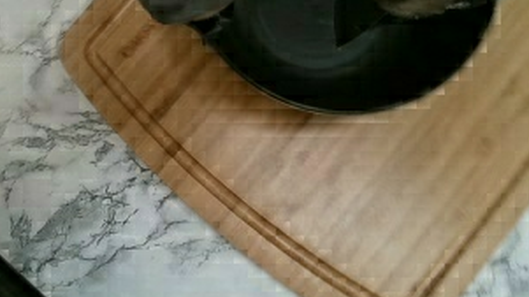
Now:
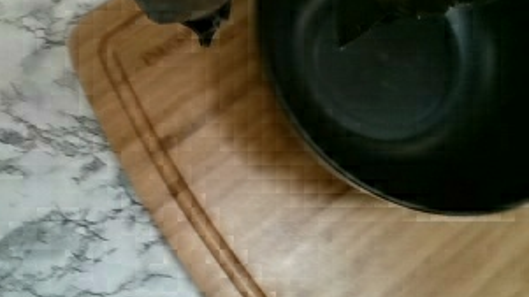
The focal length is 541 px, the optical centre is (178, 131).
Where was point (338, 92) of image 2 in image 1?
[284, 39]
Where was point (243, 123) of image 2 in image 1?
[215, 81]
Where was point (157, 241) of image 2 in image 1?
[168, 196]
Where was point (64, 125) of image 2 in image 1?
[73, 122]
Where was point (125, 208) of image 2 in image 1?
[137, 175]
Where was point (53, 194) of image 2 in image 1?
[79, 178]
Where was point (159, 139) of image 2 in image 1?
[149, 114]
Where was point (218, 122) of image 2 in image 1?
[193, 87]
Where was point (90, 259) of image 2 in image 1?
[119, 222]
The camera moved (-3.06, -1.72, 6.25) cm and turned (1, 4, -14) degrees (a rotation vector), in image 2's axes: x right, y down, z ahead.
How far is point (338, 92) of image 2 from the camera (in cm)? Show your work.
Match in image 1: (284, 39)
Lens distortion: small
Corrected for the turn = (284, 39) rotated by (-1, -4, 14) degrees = (263, 73)
Disparity in x = 263 - 338 = -75 px
Pixels from centre = 263 - 178 = 85 px
Depth = (focal length * move right - pixels from centre * move ahead) / disparity = (541 * (-3.06) - 85 * 6.25) / (-75) = (-1655.46 - 531.25) / (-75) = -2186.71 / (-75) = 29.2 cm
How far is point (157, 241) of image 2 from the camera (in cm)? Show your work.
Match in image 1: (168, 196)
Lens distortion: small
Corrected for the turn = (168, 196) rotated by (-1, -4, 14) degrees = (114, 197)
Disparity in y = 197 - 241 = -44 px
Pixels from centre = 197 - 131 = 66 px
Depth = (focal length * move down - pixels from centre * move ahead) / disparity = (541 * (-1.72) - 66 * 6.25) / (-44) = (-930.52 - 412.5) / (-44) = -1343.02 / (-44) = 30.5 cm
